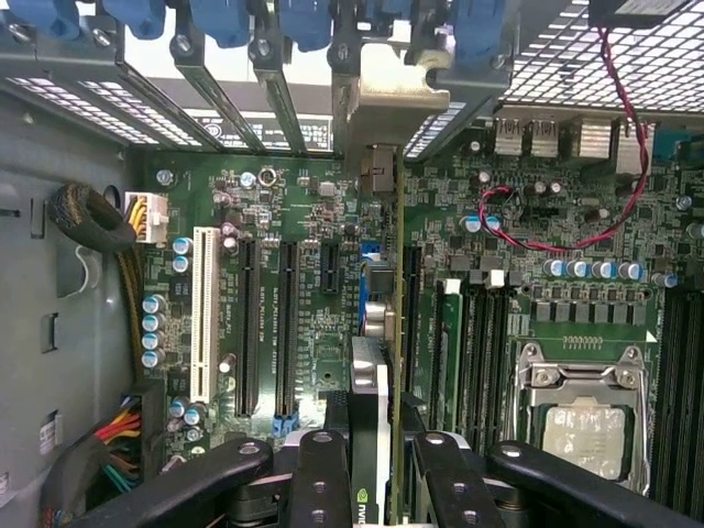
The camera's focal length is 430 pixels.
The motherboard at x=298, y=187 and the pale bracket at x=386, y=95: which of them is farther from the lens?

The motherboard is further away.

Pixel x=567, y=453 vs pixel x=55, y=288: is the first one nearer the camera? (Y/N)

N.

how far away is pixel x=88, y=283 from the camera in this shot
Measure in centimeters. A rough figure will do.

Its depth is about 18 cm.

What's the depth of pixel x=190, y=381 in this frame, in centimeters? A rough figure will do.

Roughly 22 cm.

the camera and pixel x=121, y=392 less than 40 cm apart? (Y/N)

Y.

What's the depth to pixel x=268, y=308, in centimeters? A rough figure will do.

Depth: 22 cm.

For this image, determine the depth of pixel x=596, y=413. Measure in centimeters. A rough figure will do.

That's 23 cm.

